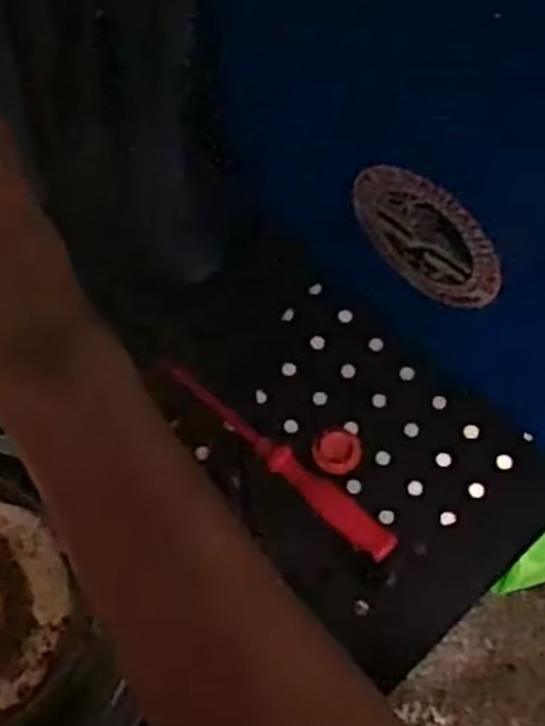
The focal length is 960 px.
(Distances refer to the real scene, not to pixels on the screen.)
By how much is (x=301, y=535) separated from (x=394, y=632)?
7.3 centimetres

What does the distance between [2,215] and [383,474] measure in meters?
0.357

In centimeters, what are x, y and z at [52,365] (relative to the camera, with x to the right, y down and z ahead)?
(-5.7, 0.1, 24.6)

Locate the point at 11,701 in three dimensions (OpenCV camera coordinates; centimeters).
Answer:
(-11.9, 15.4, 41.5)

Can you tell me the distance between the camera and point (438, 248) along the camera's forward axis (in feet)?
1.574

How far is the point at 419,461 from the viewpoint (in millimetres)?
557

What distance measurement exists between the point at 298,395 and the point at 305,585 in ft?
0.360

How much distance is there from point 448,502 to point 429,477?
0.018 m

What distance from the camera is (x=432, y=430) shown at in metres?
0.562

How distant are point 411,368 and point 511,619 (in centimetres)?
154.2

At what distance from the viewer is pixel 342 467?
1.786 ft

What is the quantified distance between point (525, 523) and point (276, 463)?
154 mm

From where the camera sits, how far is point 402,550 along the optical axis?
21.13 inches

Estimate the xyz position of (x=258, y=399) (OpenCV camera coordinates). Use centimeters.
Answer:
(-0.8, 2.2, 55.5)

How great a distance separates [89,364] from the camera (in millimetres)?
251

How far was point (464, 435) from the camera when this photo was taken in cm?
56.3

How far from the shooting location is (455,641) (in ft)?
6.502

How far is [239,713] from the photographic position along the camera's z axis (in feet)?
0.887
